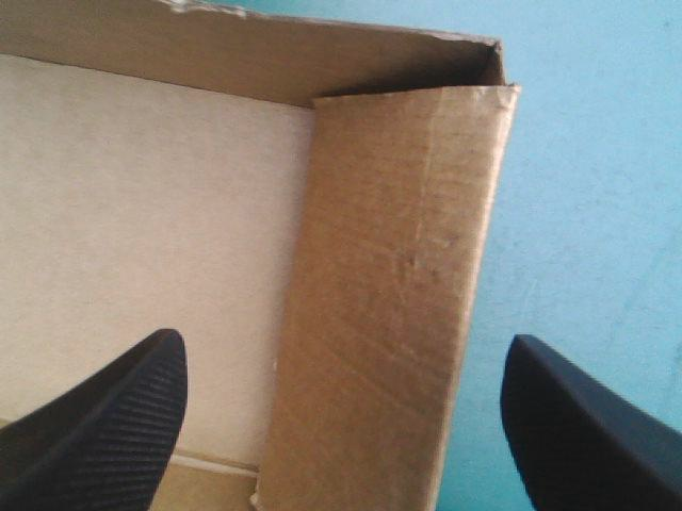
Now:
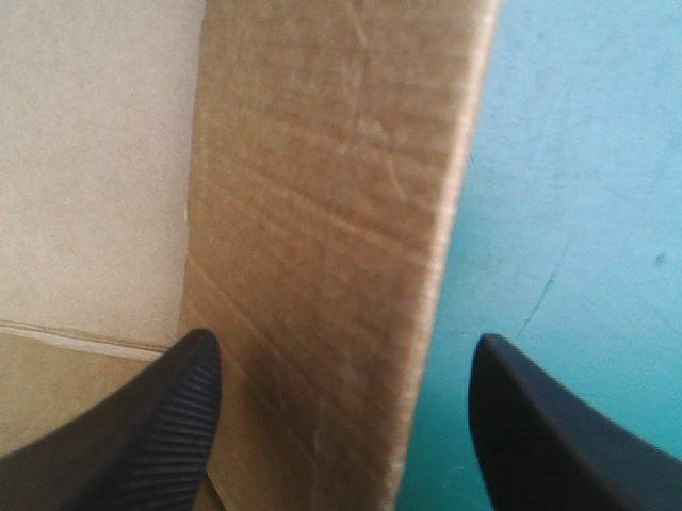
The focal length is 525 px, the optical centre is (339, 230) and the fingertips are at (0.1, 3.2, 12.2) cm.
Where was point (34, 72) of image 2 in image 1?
[161, 258]
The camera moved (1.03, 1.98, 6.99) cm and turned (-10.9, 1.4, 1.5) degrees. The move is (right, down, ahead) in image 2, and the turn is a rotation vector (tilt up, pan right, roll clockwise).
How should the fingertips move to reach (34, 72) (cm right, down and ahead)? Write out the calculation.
Match in image 1: (161, 258)
Lens distortion: small
Without the rotation = (161, 258) rotated by (10.9, -1.4, -1.5) degrees = (145, 162)
Disparity in x = 145 − 34 = 111 px
Pixels from centre = 145 − 339 = -194 px
Depth = (focal length × move right − pixels from centre × move ahead) ÷ disparity = (525 × 1.03 − (-194) × 6.99) ÷ 111 = (540.75 − (-1356.06)) ÷ 111 = 1896.81 ÷ 111 = 17.1 cm
Right of the camera = (x − centre x) × depth ÷ focal length = (34 − 339) × 17.1 ÷ 525 = -9.9 cm
Down from the camera = (y − centre y) × depth ÷ focal length = (72 − 230) × 17.1 ÷ 525 = -5.1 cm
From the fingertips = (right, down, depth) − fingertips = (-9.9, -5.1, 17.1) − (0.1, 3.2, 12.2) = (-10.0, -8.3, 4.9) cm
Is that point where the fingertips would close? no
